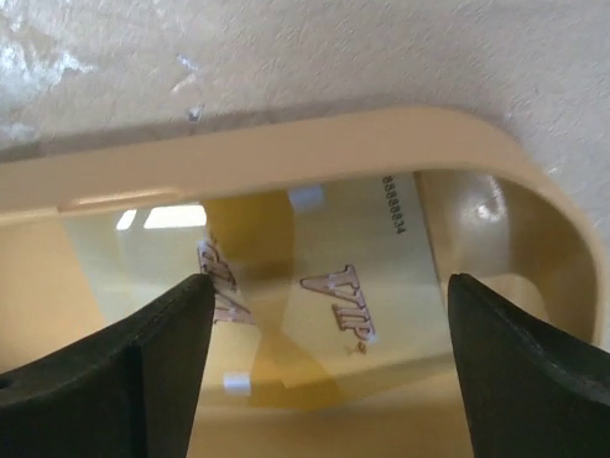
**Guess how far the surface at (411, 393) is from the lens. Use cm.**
Roughly 17.2 cm.

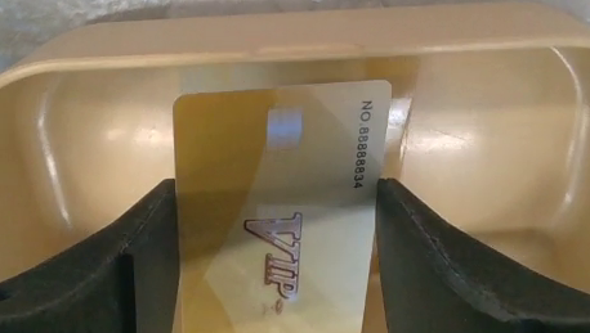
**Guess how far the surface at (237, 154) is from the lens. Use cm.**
Roughly 13.3 cm.

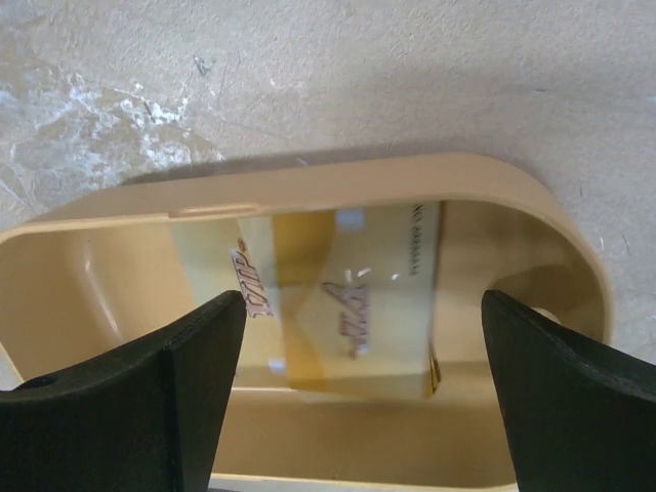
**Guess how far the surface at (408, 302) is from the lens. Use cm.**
Roughly 14.9 cm.

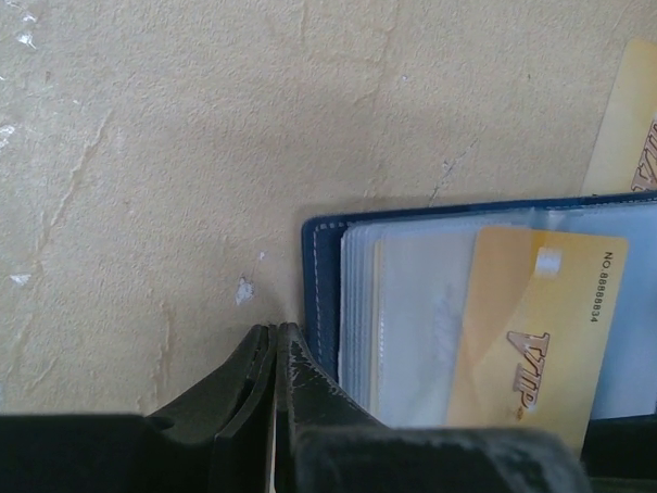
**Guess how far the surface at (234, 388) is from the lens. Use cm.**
Roughly 8.9 cm.

